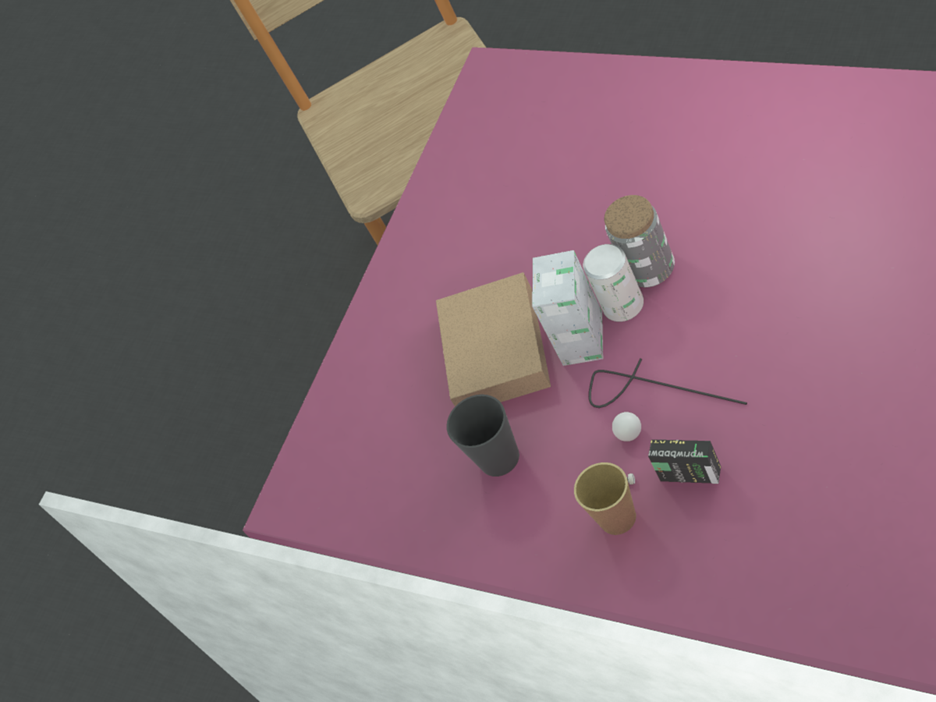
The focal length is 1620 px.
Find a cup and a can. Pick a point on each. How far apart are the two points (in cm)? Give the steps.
Cup: at (606, 497), depth ≈ 233.7 cm
Can: at (613, 282), depth ≈ 244.6 cm
Difference across the image ≈ 31.4 cm
Depth difference = 244.6 − 233.7 = 10.9 cm
Total distance = √(difference across the image² + depth difference²) = √(31.4² + 10.9²) = 33.2 cm
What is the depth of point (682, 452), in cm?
227.4
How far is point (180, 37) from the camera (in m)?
4.70
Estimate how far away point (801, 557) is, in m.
2.21
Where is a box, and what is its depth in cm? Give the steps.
Position in the image: (685, 461)
Opposite edges: (649, 460), (718, 462)
Span in the image = √((718 − 649)² + (462 − 460)²) = 69 px
Actual span ≈ 9.6 cm
Distance = focal length × actual span / span in the image = 1620 × 9.6 / 69 = 225.4 cm
